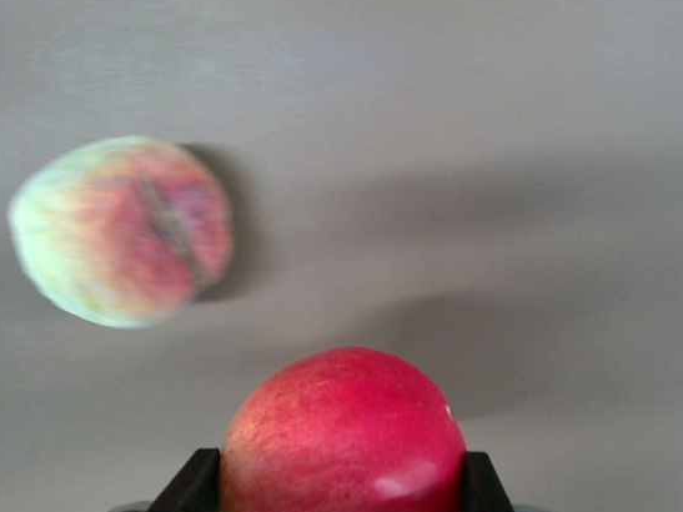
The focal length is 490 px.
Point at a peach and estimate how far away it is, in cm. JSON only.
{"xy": [122, 229], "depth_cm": 17.2}
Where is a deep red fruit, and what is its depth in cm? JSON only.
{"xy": [342, 456], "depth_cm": 13.0}
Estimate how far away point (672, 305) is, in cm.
26.6
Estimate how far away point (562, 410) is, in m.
0.285
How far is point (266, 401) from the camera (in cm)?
14.5
